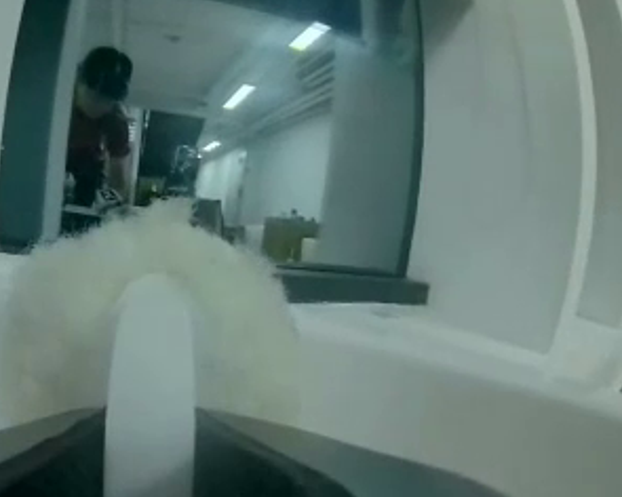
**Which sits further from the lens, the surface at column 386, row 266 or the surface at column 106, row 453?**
The surface at column 386, row 266.

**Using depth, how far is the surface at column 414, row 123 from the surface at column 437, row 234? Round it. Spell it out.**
Eleven inches.

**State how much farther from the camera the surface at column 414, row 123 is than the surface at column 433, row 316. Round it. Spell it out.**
Five inches.

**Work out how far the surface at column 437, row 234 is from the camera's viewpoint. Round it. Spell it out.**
Thirty inches.

